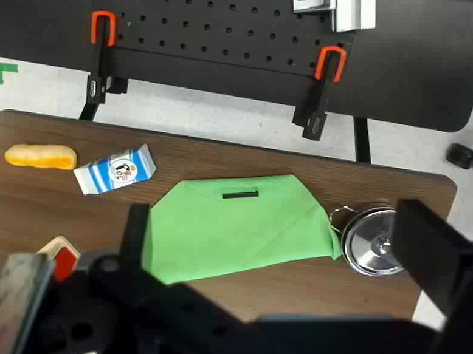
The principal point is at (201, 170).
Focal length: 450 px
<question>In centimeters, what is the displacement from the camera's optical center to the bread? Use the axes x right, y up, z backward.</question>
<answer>(-22.0, 1.9, -61.6)</answer>
